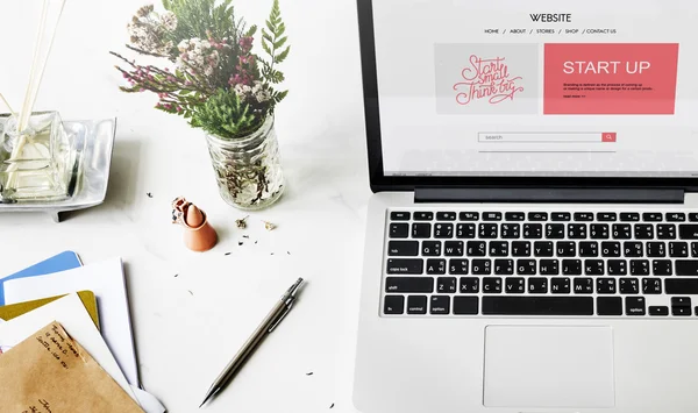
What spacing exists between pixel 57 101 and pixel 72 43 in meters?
0.12

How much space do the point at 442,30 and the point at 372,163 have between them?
17 cm

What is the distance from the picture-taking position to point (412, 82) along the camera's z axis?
93 centimetres

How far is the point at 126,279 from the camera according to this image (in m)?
1.03

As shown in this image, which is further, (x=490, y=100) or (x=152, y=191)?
(x=152, y=191)

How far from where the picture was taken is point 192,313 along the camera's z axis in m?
1.00

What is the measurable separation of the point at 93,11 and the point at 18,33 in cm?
11

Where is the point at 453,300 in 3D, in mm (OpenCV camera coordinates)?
(109, 99, 944)

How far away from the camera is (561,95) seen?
3.08ft

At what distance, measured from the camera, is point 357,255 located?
1.03 metres

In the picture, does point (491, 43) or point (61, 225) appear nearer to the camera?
point (491, 43)

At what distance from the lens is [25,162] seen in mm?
1058

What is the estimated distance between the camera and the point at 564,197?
1003mm

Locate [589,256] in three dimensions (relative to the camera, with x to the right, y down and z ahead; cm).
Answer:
(26, 5, 96)

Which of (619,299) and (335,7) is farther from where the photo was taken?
(335,7)

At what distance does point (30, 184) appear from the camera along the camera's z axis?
107 cm

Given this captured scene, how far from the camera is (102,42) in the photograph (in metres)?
1.29

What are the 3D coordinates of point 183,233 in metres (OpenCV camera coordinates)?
(-0.20, 0.03, 1.07)

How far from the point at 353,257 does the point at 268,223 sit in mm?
111

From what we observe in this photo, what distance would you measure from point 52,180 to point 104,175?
0.21 ft

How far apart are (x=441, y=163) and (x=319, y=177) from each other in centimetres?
18
